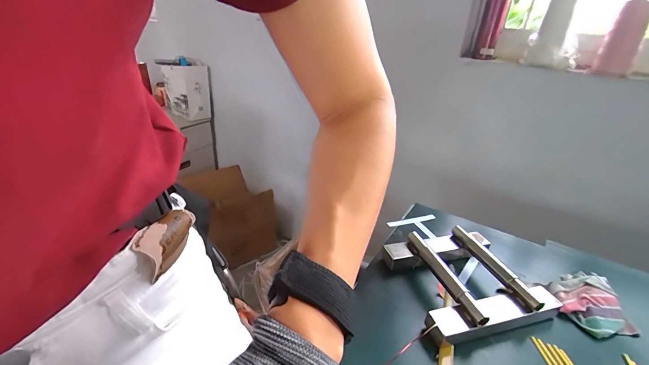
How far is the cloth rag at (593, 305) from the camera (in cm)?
46.6
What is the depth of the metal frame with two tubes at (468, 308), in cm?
48.9
